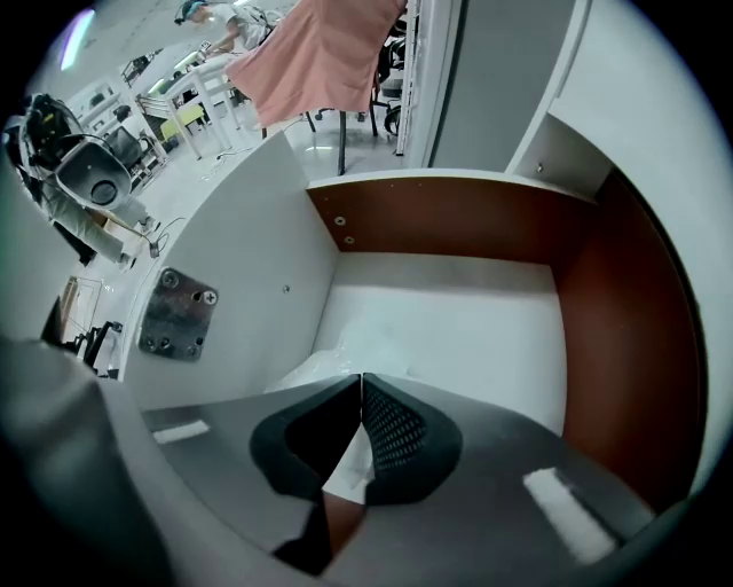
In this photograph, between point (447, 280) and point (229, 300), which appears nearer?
point (229, 300)

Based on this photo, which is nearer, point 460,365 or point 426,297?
point 460,365

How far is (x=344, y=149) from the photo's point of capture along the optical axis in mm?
698

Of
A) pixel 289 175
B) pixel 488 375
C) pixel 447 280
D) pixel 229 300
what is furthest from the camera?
pixel 447 280

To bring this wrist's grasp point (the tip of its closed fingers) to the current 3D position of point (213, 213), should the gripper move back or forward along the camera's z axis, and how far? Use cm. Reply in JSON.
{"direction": "back", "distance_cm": 3.2}

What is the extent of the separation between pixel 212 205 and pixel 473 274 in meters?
0.24

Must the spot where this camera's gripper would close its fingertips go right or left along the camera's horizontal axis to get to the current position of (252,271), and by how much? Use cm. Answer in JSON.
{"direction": "left", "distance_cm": 7.0}

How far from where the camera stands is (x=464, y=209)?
0.428 ft

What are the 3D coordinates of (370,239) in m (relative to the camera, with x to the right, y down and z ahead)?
(0.008, -0.065, 0.196)

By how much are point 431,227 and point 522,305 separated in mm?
140

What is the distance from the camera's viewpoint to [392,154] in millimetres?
860

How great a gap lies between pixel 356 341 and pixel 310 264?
9.5 centimetres

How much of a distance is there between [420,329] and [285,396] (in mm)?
143

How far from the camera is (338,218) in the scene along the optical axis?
0.17 meters

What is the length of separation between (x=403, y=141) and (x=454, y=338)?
1.11 m

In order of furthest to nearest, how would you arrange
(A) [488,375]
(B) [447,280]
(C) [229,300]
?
1. (B) [447,280]
2. (A) [488,375]
3. (C) [229,300]

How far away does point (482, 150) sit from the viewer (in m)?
0.32

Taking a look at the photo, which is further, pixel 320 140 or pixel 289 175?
pixel 320 140

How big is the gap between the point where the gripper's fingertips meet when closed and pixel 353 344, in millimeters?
77

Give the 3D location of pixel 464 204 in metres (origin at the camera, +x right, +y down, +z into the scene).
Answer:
(0.087, -0.077, 0.127)

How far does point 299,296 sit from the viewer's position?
16.1 centimetres

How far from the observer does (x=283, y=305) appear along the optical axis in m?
0.14

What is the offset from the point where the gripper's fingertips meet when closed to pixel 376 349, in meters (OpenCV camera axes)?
(0.021, 0.004, 0.071)

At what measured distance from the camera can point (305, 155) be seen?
88.0 centimetres

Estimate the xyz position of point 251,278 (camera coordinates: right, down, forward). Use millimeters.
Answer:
(-78, -12, 108)

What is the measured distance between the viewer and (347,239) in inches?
7.95

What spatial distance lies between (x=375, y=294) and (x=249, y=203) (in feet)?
0.50
